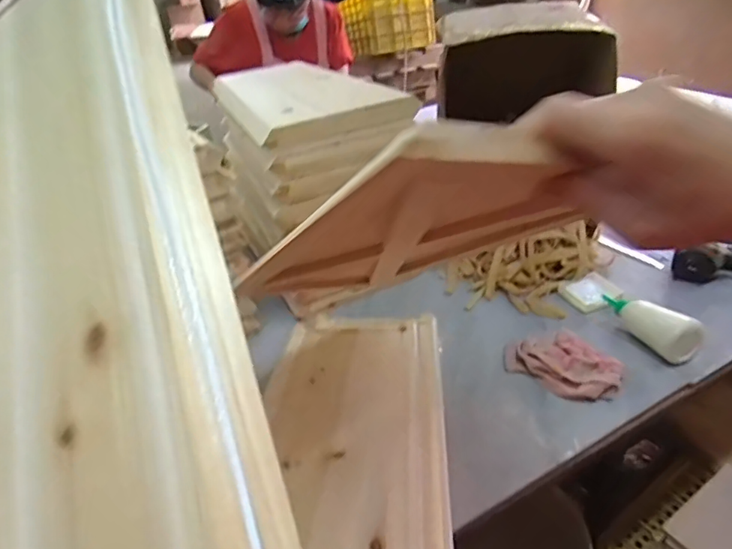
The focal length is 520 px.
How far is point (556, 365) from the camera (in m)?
0.709
